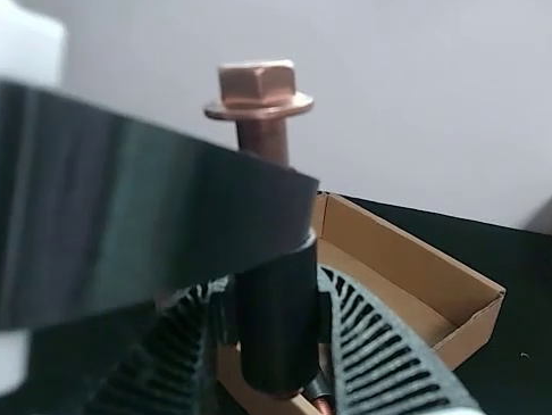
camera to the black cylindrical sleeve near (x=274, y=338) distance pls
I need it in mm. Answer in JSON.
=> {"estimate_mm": 118}
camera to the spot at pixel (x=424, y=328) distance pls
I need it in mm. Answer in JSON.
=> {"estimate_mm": 342}
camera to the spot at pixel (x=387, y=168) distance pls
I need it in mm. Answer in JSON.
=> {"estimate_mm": 465}
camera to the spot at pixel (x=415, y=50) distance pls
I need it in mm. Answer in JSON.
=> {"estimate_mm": 415}
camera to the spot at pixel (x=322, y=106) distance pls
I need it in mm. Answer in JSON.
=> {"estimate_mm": 462}
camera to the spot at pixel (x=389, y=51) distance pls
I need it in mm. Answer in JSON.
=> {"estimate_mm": 422}
